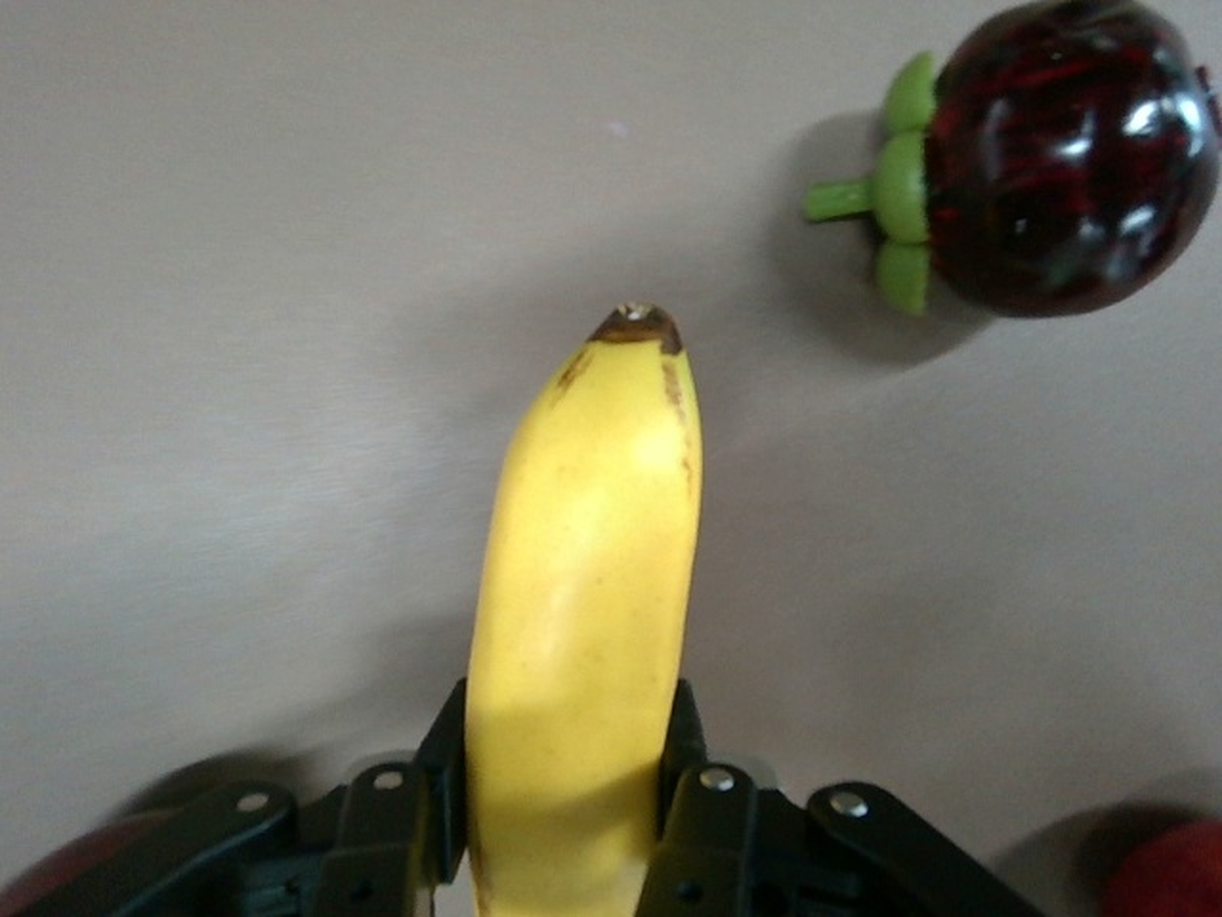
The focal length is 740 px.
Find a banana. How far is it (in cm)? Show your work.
Pixel: (596, 514)
Edge pixels: (479, 599), (682, 626)
Size in pixels = √((682 - 479)² + (626 - 599)²) = 205 px
Physical size ≈ 3.6 cm
Distance from the camera = focal length · physical size / size in pixels = 740 · 3.6 / 205 = 13.0 cm
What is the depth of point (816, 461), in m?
0.188
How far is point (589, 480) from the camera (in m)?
0.123
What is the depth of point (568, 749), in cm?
12.5
